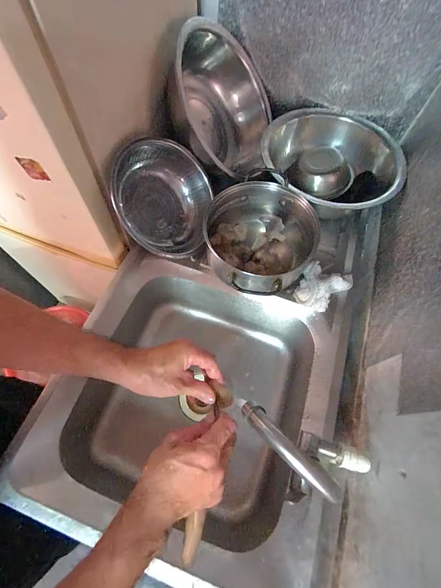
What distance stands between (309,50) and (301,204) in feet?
1.28

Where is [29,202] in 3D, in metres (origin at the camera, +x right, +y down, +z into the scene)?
(-0.383, -0.183, 0.560)

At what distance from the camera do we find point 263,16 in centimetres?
62.7

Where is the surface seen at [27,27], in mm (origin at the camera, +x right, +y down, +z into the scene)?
(-215, -297, 310)

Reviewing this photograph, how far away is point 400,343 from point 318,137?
58.9 centimetres

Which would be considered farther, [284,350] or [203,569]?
[284,350]

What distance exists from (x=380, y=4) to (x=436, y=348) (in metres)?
0.69

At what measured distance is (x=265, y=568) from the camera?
1.335ft

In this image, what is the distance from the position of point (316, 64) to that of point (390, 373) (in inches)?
28.48

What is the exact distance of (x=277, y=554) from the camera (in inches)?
16.47

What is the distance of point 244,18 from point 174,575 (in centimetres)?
106.0

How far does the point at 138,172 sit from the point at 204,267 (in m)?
0.24

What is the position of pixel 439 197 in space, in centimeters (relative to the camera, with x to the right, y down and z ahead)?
(37.2, -16.4, 47.2)

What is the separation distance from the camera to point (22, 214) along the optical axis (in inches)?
24.65

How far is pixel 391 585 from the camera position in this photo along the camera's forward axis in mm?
298

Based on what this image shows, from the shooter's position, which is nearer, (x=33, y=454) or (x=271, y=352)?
(x=33, y=454)

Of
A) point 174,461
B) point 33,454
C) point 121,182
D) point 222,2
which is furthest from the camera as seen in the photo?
point 222,2

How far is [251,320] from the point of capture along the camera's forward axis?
700 mm

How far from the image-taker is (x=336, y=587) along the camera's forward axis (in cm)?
38.3

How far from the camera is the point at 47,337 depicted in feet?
1.05

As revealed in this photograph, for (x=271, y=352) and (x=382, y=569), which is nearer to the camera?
(x=382, y=569)

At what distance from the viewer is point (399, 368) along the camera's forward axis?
1.366 feet

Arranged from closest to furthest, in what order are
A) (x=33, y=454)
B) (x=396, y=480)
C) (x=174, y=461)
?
(x=174, y=461) < (x=396, y=480) < (x=33, y=454)
